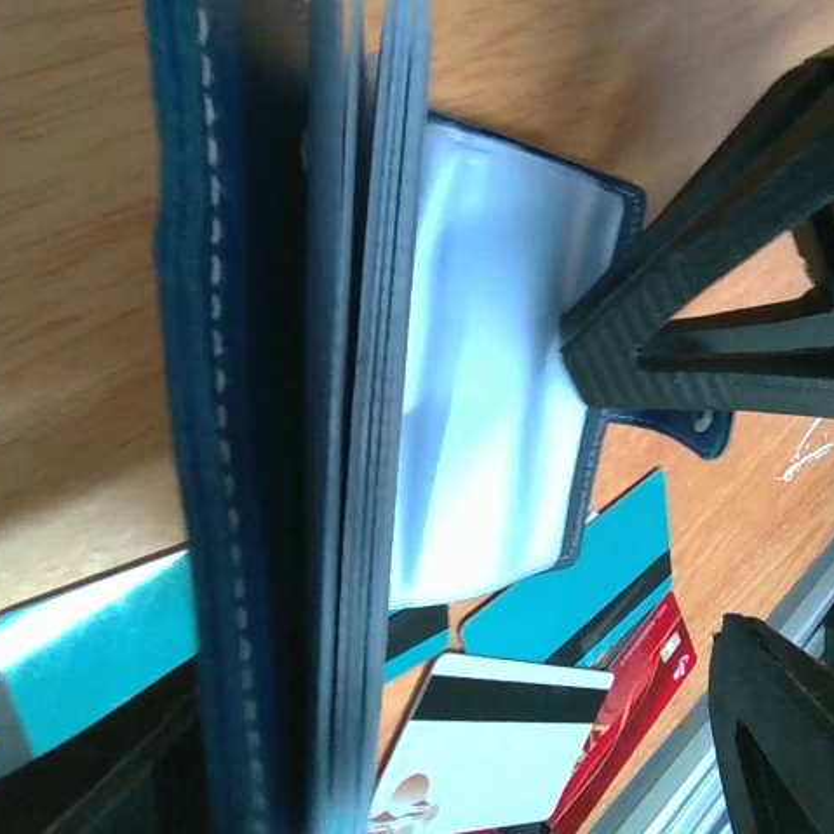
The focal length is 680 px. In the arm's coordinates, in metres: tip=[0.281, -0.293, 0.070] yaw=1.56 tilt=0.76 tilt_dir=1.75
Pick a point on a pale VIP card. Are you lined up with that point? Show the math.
Pale VIP card: at (490, 747)
Going straight down, the gripper lands at: (309, 512)
Gap right in the picture ≈ 0.048 m
Gap up in the picture ≈ -0.091 m
Picture right, in the arm's axes = (cos(yaw), sin(yaw)) = (cos(1.56), sin(1.56)) = (0.011, 1.000)
Picture up, in the arm's axes = (-sin(yaw), cos(yaw)) = (-1.000, 0.011)
Move = gap right × picture right + gap up × picture up = 0.048 × (0.011, 1.000) + (-0.091) × (-1.000, 0.011) = (0.092, 0.047) m
Goal = tip + move = (0.281, -0.293) + (0.092, 0.047) = (0.373, -0.246) m
Length of the move = √(0.092² + 0.047²) = 0.103 m
Lined up (within 0.02 m)? 0.103 ≥ 0.02, so no
